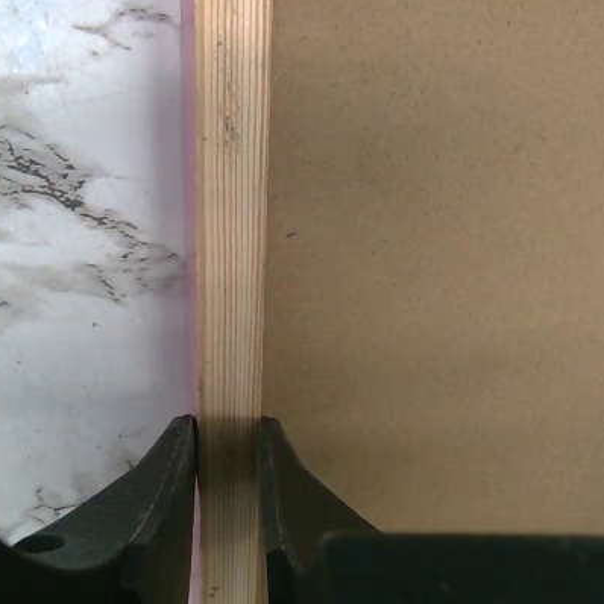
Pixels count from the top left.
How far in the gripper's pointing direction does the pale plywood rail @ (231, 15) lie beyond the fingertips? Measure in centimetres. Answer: 4.8
